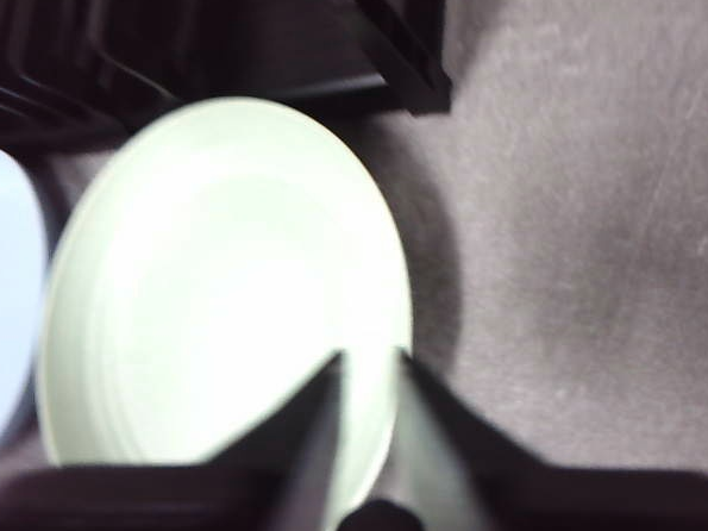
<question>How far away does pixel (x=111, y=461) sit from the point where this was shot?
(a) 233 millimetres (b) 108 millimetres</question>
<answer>(a) 233 millimetres</answer>
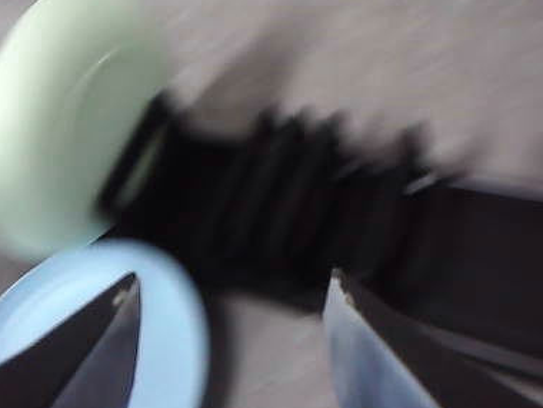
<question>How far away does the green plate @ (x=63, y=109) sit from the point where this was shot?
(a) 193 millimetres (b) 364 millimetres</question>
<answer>(b) 364 millimetres</answer>
